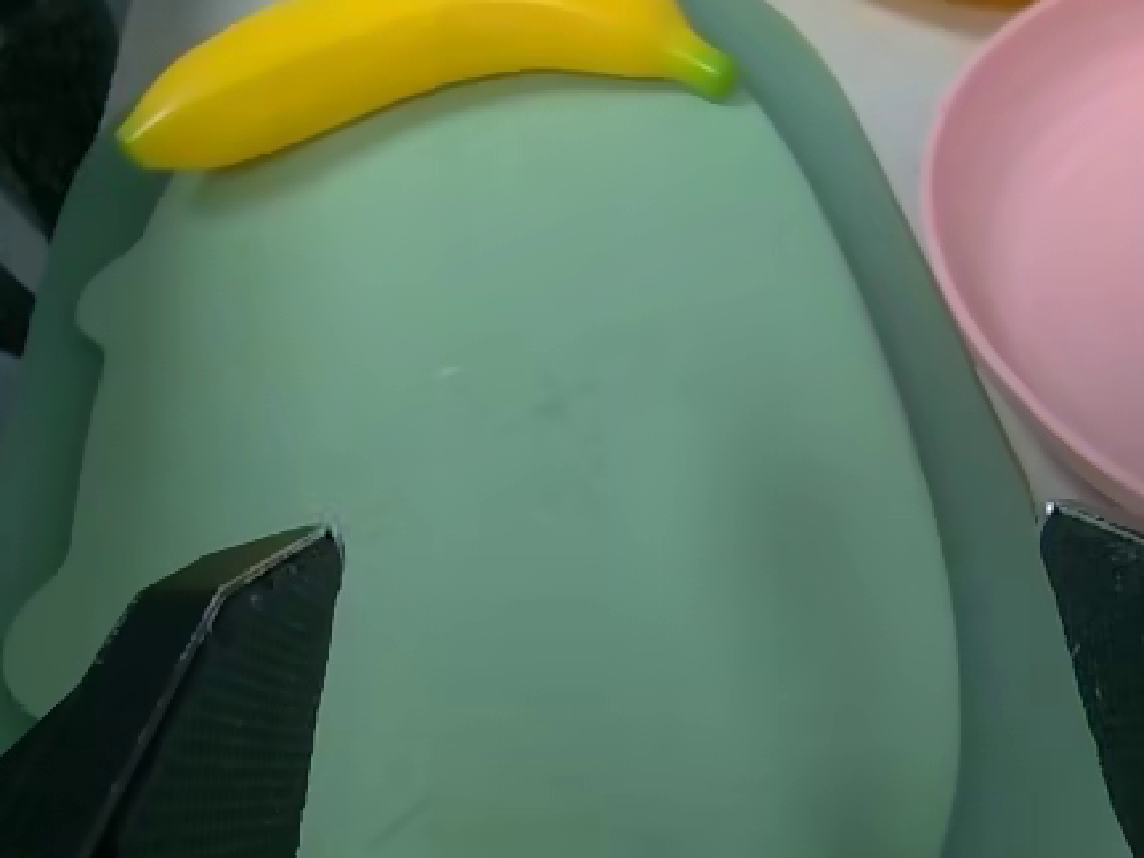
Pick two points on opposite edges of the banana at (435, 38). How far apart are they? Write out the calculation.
Real size ≈ 13.8 cm
Opposite edges: (161, 77), (679, 5)
Size in the image = sqrt((679 - 161)^2 + (77 - 5)^2) = 523 px
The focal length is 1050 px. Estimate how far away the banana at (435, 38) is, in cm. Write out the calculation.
Distance from the camera = focal length * real size / size in the image = 1050 * 13.8 / 523 = 27.7 cm
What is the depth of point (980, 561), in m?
0.19
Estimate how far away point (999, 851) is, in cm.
16.1
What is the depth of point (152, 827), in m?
0.06
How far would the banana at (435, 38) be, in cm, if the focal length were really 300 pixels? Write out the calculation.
Distance from the camera = focal length * real size / size in the image = 300 * 13.8 / 523 = 7.9 cm
